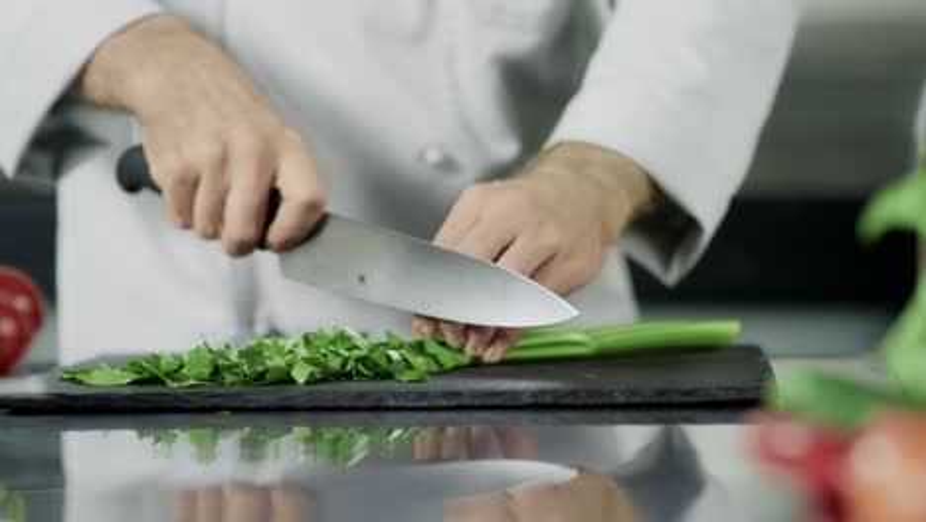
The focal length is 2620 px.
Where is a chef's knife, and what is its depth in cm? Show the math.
Location: (398, 269)
Opposite edges: (117, 178), (572, 317)
Apparent size = √((572 - 117)² + (317 - 178)²) = 476 px
True size ≈ 32.0 cm
Depth = focal length × true size / apparent size = 2620 × 32.0 / 476 = 176.1 cm
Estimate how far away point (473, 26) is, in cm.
201.1
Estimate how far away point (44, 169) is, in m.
2.033
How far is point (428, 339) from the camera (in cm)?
176.5
